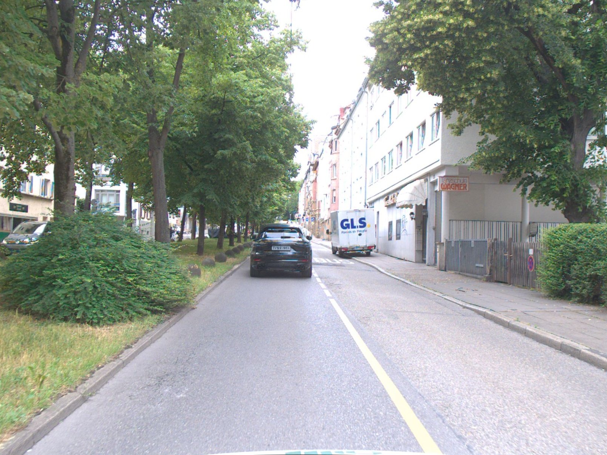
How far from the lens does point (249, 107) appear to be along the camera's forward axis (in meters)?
22.2

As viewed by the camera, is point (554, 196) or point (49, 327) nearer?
point (49, 327)

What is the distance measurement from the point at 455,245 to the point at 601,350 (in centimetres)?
1638

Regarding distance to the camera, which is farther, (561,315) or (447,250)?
(447,250)

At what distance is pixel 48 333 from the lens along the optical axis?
714 centimetres

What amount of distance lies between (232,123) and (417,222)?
11.1 m

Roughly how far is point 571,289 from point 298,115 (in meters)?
16.6

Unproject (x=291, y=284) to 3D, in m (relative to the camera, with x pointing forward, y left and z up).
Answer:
(17.96, 0.35, -1.59)

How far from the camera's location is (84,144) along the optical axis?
12715 millimetres

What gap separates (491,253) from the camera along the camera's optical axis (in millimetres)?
20073

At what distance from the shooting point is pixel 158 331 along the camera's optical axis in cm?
836

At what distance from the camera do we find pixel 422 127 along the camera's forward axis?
96.9ft

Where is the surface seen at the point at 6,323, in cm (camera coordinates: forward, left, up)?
(774, 375, -116)

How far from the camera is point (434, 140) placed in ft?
88.0

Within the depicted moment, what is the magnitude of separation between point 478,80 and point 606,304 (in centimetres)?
674

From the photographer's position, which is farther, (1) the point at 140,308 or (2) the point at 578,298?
(2) the point at 578,298

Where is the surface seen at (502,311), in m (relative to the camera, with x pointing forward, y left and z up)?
(12.04, -3.91, -1.56)

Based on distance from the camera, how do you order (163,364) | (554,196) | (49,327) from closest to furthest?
1. (163,364)
2. (49,327)
3. (554,196)

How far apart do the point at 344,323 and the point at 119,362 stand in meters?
4.50

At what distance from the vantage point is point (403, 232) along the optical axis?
3355 centimetres

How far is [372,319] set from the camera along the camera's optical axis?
10.7 metres

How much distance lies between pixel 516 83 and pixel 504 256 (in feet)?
17.4

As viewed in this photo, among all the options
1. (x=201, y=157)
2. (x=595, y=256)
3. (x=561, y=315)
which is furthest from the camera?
(x=201, y=157)
